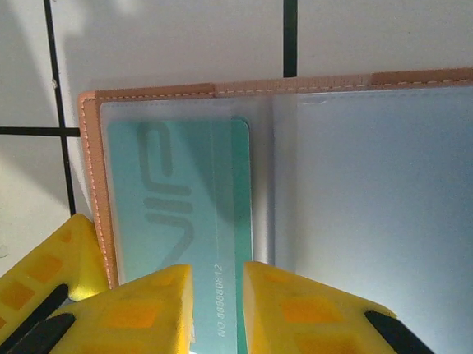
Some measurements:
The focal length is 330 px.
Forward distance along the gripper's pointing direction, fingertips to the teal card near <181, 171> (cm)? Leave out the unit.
2.7
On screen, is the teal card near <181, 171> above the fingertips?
yes
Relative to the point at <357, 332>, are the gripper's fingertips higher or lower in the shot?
higher
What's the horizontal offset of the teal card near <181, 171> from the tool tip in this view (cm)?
1.1 left
